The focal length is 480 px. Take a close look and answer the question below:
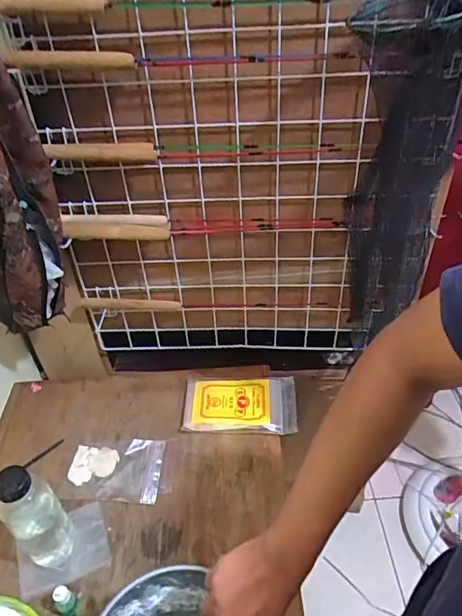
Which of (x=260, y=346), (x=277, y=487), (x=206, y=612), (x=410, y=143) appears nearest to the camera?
(x=206, y=612)

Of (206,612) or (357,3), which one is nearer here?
(206,612)

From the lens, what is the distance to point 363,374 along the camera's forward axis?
429 mm

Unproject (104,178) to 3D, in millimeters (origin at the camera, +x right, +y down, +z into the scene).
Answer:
(-194, -199, 735)

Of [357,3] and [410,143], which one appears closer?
[357,3]

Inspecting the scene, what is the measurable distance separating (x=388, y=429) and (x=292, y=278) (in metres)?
0.453

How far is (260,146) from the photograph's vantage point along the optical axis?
0.686m

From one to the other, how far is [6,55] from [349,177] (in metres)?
0.495

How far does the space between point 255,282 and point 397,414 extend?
0.468 meters

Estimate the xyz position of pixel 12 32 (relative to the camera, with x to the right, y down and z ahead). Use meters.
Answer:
(-0.272, -0.344, 0.597)

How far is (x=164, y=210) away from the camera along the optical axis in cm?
76.9

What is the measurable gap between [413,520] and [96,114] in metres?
1.330

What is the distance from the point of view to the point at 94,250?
80.6cm

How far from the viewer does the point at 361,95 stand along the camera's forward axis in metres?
0.650

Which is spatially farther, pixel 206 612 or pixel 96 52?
pixel 96 52

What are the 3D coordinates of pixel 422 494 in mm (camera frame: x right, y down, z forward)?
(565, 551, 1415)

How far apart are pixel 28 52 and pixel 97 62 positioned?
3.63 inches

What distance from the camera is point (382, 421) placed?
43.0 centimetres

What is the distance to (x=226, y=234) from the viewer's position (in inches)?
31.00

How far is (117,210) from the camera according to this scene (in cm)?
76.6

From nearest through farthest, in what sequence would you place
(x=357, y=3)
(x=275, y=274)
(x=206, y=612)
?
(x=206, y=612)
(x=357, y=3)
(x=275, y=274)

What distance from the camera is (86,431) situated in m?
0.832

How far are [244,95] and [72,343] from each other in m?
0.579
